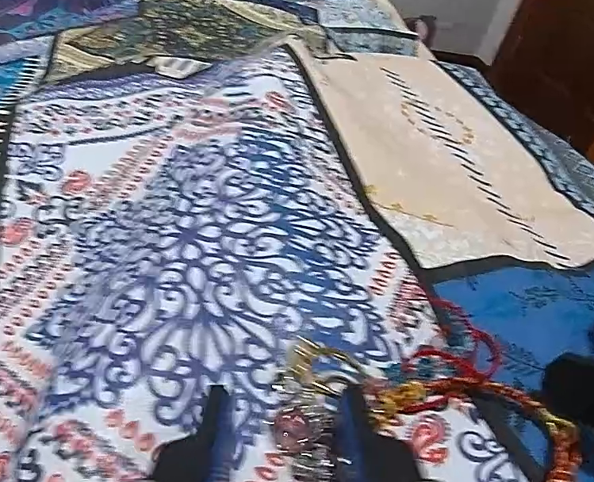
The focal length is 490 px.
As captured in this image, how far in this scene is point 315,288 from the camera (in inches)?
6.04

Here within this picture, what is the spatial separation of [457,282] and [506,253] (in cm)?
4.0

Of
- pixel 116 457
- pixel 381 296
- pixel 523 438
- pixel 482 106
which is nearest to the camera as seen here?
pixel 116 457

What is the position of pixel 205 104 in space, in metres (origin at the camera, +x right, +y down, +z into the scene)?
(-0.046, -0.070, 0.238)

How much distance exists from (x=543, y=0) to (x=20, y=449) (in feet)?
7.357

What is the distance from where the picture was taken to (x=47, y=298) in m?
0.171

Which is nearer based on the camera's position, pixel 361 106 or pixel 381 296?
pixel 381 296

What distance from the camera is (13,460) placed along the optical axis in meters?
0.107

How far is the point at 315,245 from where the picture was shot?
0.542 ft

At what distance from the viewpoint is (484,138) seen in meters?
0.320

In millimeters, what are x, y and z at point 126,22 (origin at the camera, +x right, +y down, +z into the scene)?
(-147, -194, 380)

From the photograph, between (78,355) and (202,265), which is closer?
(78,355)

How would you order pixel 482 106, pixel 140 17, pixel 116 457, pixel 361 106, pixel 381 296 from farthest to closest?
pixel 140 17 → pixel 482 106 → pixel 361 106 → pixel 381 296 → pixel 116 457

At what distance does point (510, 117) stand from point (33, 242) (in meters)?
0.336

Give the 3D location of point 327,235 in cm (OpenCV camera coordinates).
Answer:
(1.1, -0.2, 17.3)

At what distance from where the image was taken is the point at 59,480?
100 millimetres

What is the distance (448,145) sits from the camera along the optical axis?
29.6 cm

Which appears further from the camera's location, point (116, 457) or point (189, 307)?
point (189, 307)

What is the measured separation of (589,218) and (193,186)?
0.789 feet

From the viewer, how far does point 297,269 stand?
15.6cm

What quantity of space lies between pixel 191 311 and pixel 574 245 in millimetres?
209

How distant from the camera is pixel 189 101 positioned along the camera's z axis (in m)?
0.258

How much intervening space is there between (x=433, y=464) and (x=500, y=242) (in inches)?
4.56
